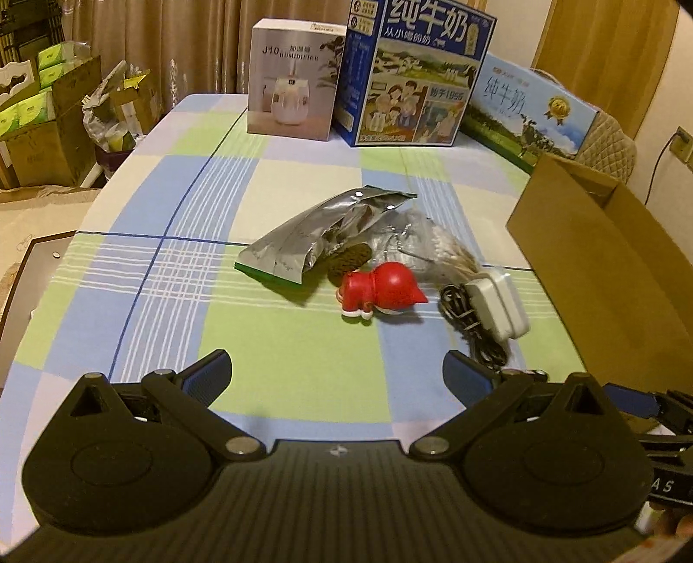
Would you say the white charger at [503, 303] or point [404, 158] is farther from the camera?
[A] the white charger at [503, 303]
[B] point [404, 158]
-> [B] point [404, 158]
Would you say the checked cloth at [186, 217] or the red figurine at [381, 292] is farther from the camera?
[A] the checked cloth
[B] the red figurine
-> [A] the checked cloth
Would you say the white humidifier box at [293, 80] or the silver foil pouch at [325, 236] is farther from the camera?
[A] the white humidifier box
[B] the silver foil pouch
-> [A] the white humidifier box
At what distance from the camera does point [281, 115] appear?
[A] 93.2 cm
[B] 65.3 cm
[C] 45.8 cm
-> [C] 45.8 cm
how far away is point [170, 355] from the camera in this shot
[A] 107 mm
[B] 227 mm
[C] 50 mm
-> [B] 227 mm
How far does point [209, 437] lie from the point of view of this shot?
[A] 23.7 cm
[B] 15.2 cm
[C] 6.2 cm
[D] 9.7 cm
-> [C] 6.2 cm
